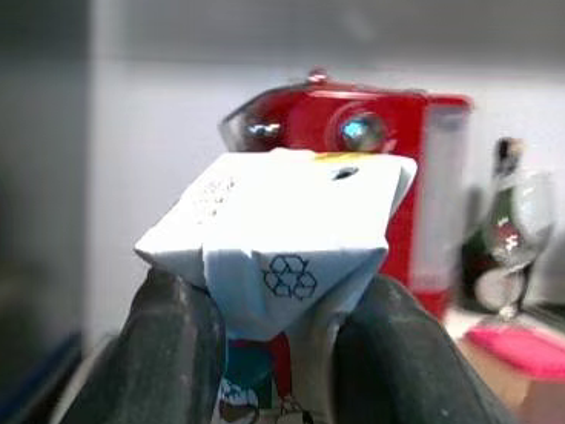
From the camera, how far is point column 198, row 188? 4.2 inches.
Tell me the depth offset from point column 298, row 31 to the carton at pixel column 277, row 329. -31.5 inches.
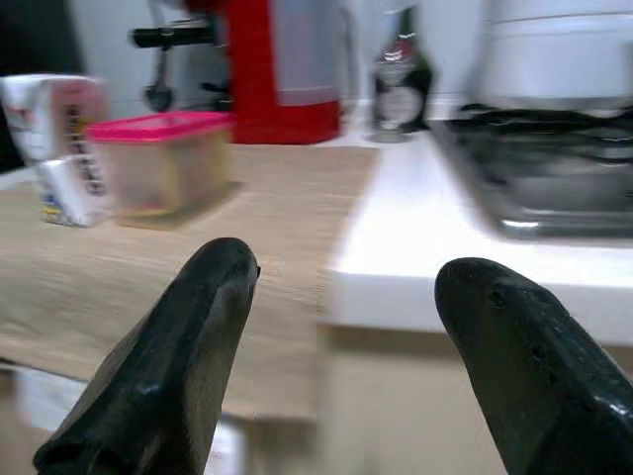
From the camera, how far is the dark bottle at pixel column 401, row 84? 22.5 inches.
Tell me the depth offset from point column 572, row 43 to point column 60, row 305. -7.4 inches.
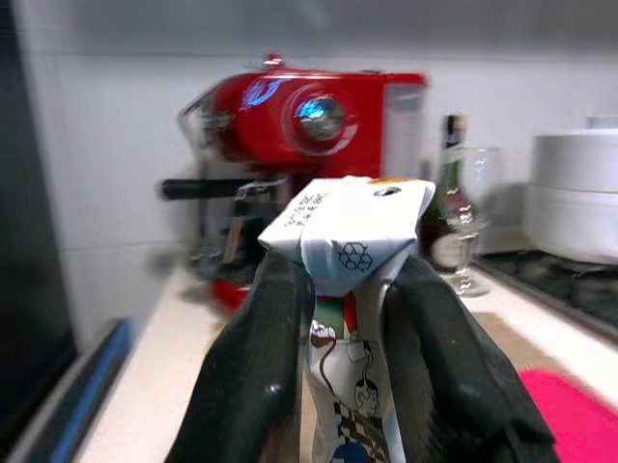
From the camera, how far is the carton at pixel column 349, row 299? 3.4 inches.
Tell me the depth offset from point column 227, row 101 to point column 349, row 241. -12.8 inches.
